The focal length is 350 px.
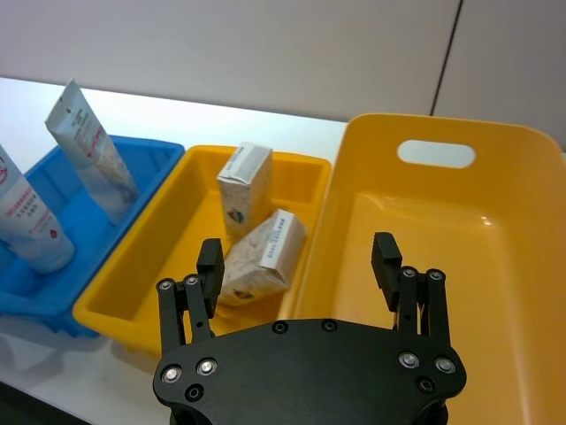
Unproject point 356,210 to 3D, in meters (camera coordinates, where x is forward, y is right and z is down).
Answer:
(0.433, 0.090, -0.002)

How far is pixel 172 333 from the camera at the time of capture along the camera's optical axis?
137mm

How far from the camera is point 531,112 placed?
483 millimetres

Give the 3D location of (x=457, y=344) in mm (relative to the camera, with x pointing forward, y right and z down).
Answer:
(319, 160, 123)

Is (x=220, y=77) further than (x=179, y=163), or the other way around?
(x=220, y=77)

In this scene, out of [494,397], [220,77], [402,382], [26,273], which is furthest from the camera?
[220,77]

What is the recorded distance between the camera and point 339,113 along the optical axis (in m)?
0.60

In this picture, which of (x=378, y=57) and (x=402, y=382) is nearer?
(x=402, y=382)

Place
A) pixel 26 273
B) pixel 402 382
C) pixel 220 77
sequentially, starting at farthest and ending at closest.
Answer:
pixel 220 77, pixel 26 273, pixel 402 382

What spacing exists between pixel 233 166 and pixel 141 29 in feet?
1.40

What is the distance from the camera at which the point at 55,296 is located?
372 mm

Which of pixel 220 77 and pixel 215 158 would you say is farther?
pixel 220 77

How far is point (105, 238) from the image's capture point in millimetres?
423

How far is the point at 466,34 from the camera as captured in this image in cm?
44.6

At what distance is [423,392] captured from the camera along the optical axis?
0.10 m

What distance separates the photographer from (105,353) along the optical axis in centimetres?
32.8

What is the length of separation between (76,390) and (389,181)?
39.1 cm

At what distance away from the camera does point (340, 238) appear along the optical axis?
39.3cm

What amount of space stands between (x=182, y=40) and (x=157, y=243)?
1.316 feet

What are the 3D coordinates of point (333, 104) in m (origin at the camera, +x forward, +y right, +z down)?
(0.597, 0.085, -0.184)

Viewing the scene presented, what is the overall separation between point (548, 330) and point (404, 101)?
0.38 m

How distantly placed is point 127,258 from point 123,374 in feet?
0.34
